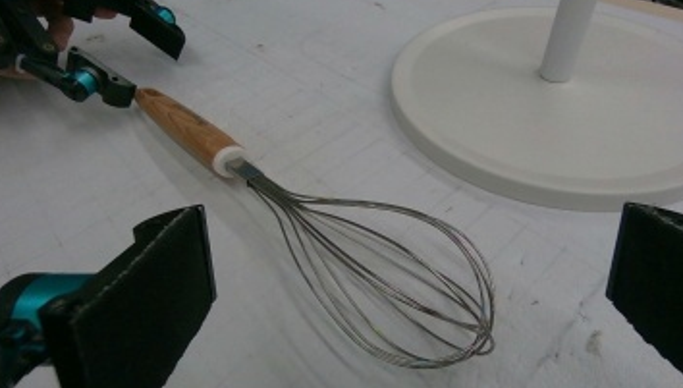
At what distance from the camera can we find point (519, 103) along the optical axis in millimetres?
242

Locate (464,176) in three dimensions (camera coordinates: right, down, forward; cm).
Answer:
(6.4, -0.9, 21.7)

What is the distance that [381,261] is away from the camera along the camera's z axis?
0.189 meters

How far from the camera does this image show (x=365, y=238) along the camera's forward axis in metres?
0.199

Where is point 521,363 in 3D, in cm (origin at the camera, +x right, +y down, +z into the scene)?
(6.7, 6.3, 15.0)

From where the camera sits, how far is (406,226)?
0.201m

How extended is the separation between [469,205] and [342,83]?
0.137 metres

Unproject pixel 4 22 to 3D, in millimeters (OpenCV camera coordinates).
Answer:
(-194, -99, 254)

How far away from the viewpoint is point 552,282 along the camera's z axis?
0.171 metres

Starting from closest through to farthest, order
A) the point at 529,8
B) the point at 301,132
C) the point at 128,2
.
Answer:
the point at 301,132
the point at 128,2
the point at 529,8

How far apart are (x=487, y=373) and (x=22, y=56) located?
295 mm

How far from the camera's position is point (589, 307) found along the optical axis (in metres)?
0.162

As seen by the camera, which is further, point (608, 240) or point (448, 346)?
point (608, 240)

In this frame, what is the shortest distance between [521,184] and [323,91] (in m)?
0.151

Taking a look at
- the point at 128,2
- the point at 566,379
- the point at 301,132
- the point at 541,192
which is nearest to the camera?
the point at 566,379

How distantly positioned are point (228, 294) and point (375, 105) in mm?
152

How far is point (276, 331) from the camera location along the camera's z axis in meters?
0.171

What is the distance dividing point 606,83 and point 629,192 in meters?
0.095

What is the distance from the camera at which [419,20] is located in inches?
14.01

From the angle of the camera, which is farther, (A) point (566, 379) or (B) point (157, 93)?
(B) point (157, 93)

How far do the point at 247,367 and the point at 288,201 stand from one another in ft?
0.265

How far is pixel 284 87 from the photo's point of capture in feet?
0.979

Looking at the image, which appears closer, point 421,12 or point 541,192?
point 541,192
